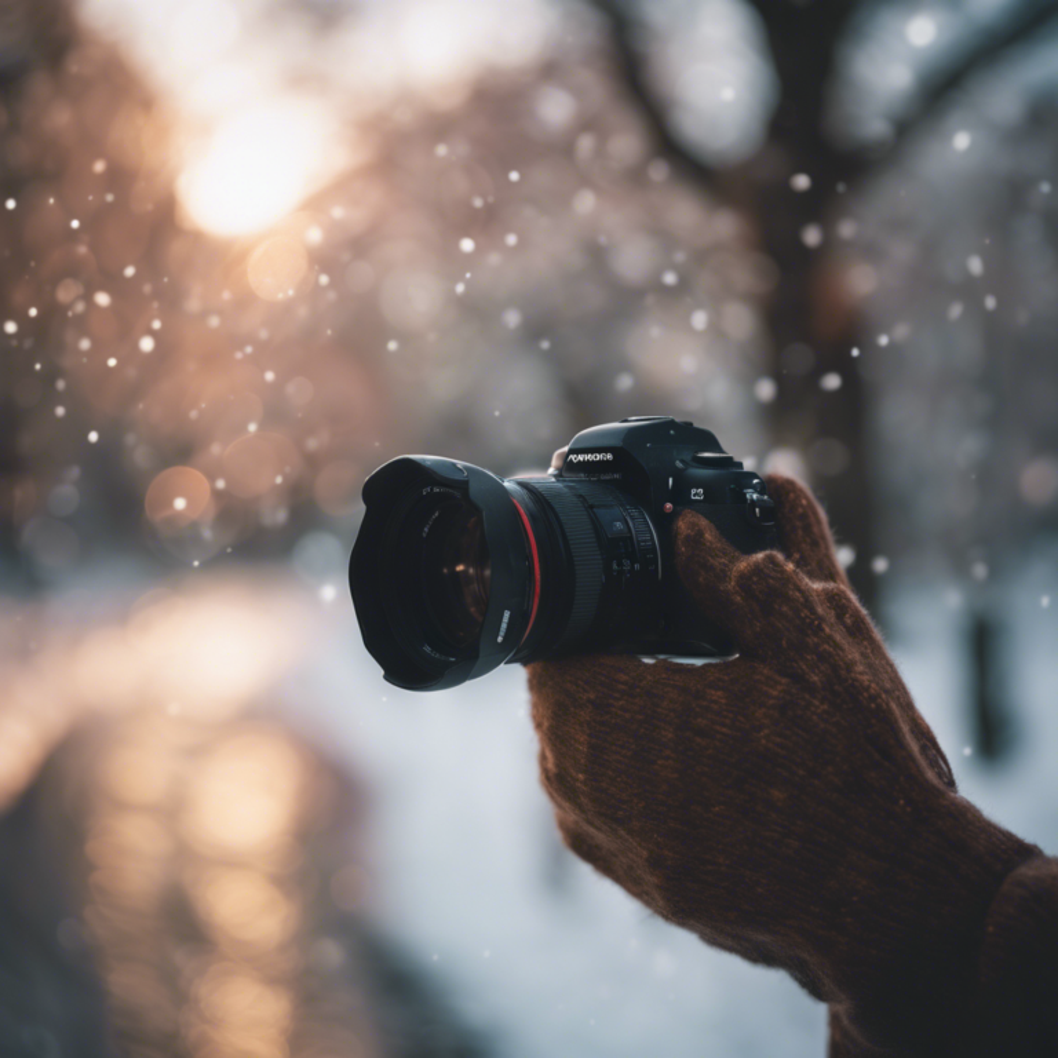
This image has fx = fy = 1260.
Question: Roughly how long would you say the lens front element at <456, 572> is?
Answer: Best guess, 0.067 m.

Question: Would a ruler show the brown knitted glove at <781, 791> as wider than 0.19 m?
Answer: no

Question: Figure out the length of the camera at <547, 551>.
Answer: It comes to about 0.193 m.

